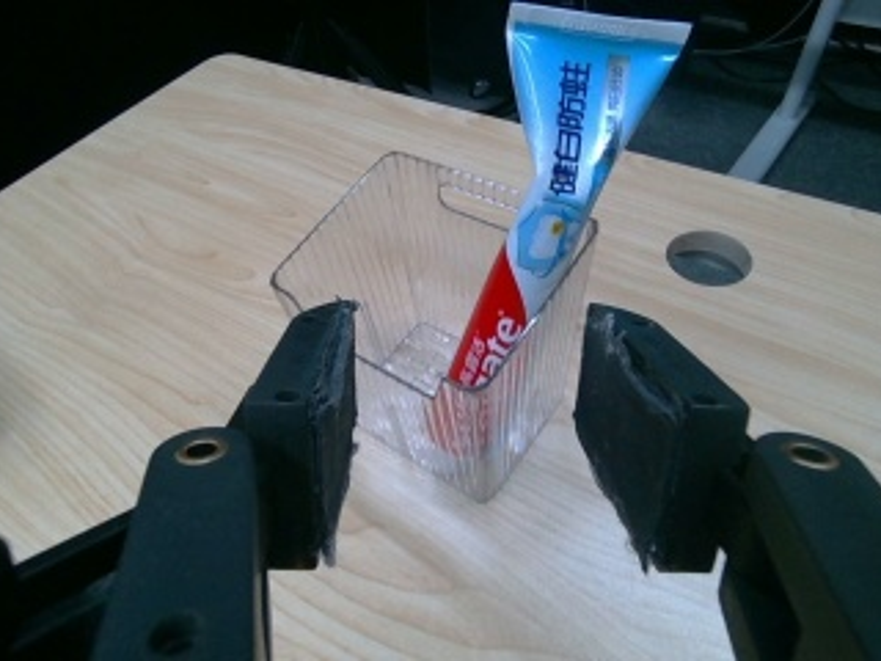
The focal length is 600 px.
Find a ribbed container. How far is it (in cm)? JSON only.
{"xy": [397, 252], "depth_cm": 31.6}
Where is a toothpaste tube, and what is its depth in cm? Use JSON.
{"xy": [593, 61], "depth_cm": 19.4}
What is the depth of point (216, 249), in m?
0.437
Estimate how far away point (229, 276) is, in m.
0.416
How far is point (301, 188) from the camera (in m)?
0.471
